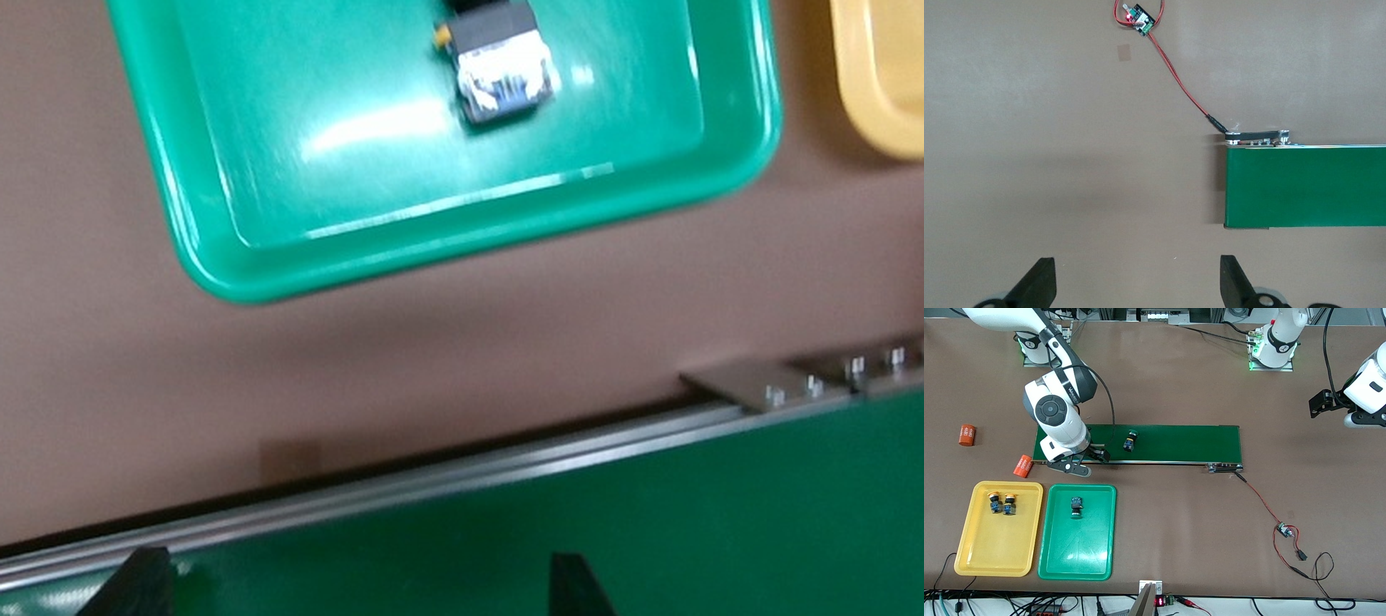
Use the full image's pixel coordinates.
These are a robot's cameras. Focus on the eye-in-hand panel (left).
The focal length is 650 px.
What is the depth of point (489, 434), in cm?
30.3
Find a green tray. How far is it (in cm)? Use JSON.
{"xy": [207, 181], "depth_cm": 27.5}
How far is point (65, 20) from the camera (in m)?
0.274
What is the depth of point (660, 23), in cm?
27.2
